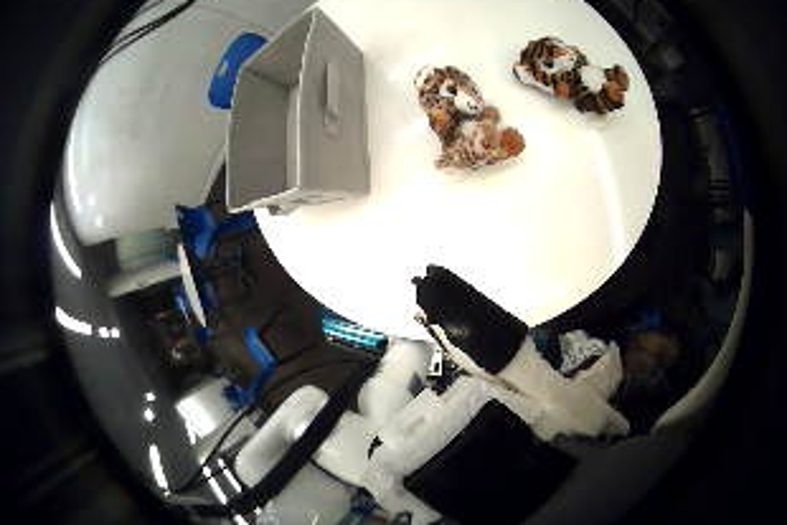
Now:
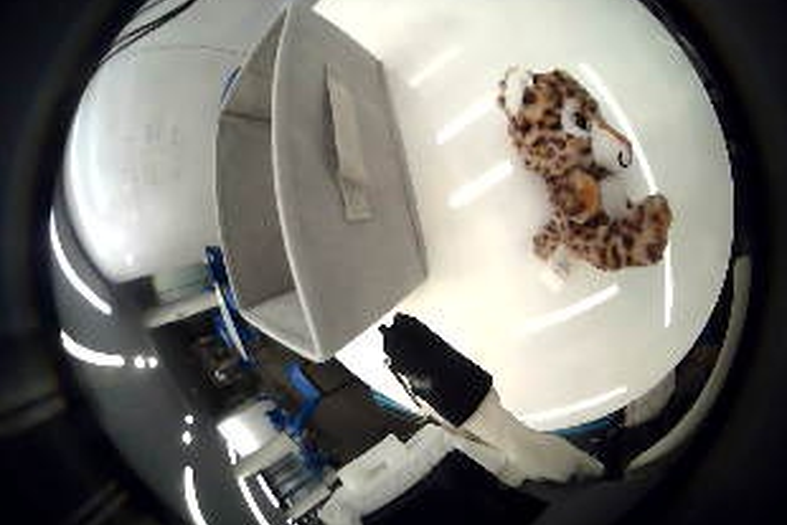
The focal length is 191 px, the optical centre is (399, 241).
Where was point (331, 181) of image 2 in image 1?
[322, 111]
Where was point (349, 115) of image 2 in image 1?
[336, 82]
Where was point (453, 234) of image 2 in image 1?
[388, 162]
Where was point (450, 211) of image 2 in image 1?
[388, 148]
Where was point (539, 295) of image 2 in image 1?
[440, 201]
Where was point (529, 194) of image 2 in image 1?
[435, 137]
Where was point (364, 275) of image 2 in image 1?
[329, 160]
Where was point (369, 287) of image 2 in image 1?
[331, 168]
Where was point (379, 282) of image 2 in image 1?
[337, 170]
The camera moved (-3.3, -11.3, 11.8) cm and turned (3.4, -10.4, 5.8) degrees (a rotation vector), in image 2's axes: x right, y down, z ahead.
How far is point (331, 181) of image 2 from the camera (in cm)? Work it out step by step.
In image 1: (322, 111)
Lens distortion: too large to triangulate
Depth ≈ 12.6 cm
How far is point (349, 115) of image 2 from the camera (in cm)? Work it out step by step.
In image 1: (336, 82)
Lens distortion: too large to triangulate
Depth ≈ 13.7 cm
